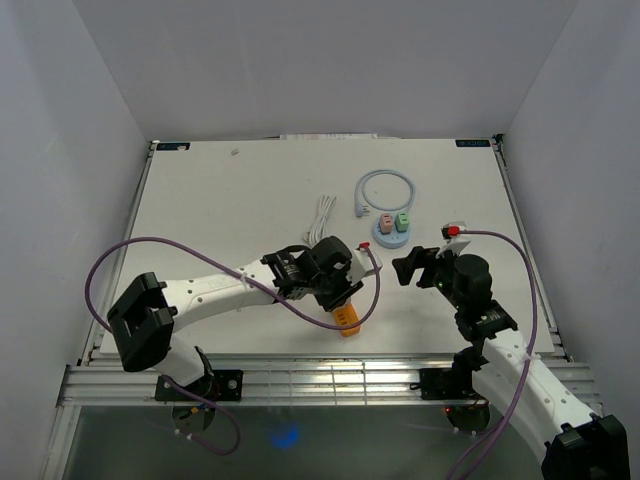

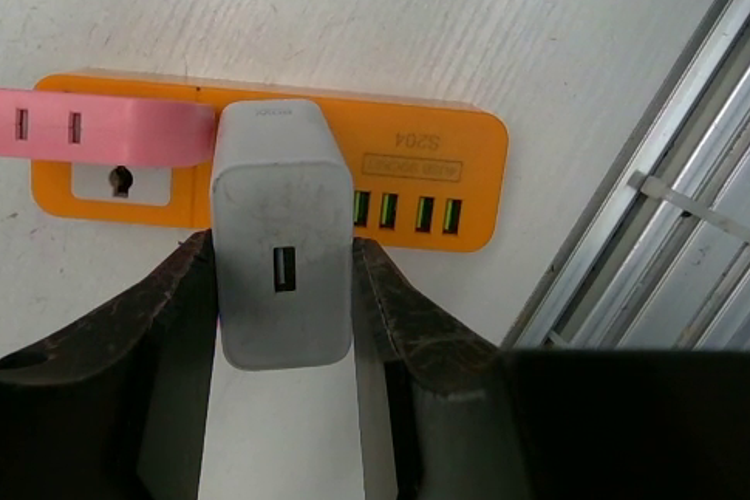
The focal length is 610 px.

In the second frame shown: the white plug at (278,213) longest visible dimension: 0.072 m
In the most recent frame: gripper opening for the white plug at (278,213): 0.031 m
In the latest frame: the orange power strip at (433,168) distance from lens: 0.204 m
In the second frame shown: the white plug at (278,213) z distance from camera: 0.135 m
